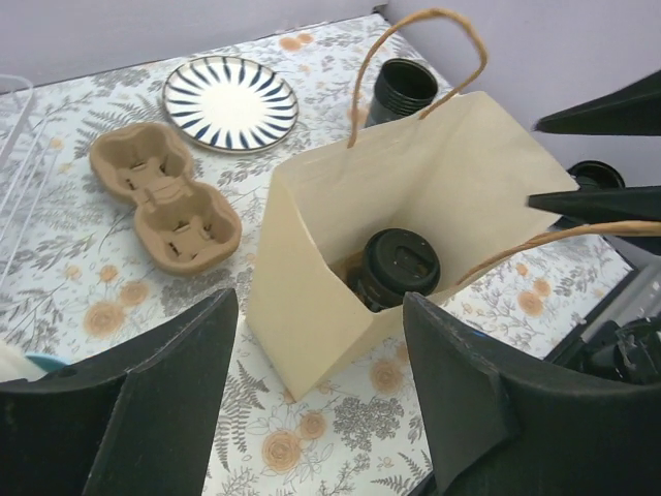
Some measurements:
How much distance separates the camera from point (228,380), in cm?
About 44.1 centimetres.
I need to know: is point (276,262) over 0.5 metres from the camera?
nope
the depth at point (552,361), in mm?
That's 550 millimetres.
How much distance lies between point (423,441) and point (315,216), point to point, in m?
Estimated: 0.298 metres.
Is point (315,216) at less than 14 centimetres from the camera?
nope
